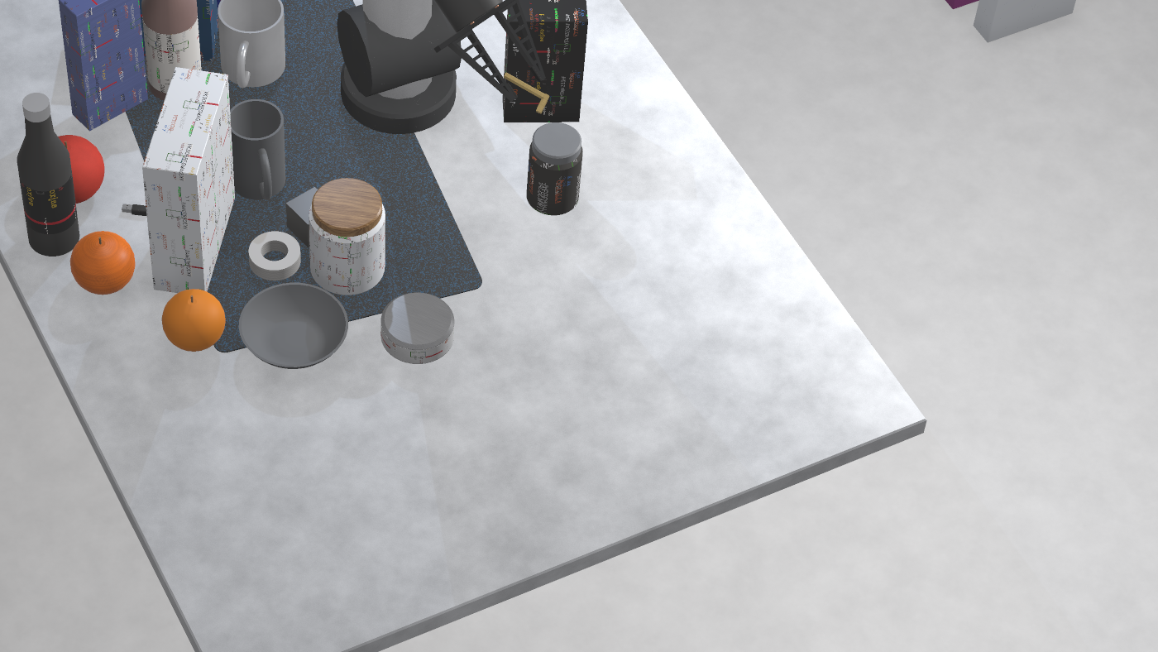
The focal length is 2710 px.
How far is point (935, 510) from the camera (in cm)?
416.6
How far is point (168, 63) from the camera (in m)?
3.314
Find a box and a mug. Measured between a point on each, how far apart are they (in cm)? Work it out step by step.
Box: pixel (557, 59), depth ~ 330.1 cm
Mug: pixel (257, 149), depth ~ 320.6 cm
Difference in the image plane ~ 37.1 cm
Depth difference = 330.1 - 320.6 = 9.5 cm
Distance = sqrt(difference in the image plane**2 + depth difference**2) = sqrt(37.1**2 + 9.5**2) = 38.3 cm
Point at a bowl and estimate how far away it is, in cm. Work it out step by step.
Position in the image: (293, 325)
Edge pixels: (239, 326), (347, 326)
Span in the image = 347 - 239 = 108 px
True span ~ 12.4 cm
Depth = focal length * true span / span in the image = 2710 * 12.4 / 108 = 311.1 cm
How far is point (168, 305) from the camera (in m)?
3.092
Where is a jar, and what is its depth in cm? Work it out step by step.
Position in the image: (346, 237)
Edge pixels: (346, 178), (346, 294)
Span in the image = 294 - 178 = 116 px
True span ~ 13.8 cm
Depth = focal length * true span / span in the image = 2710 * 13.8 / 116 = 322.4 cm
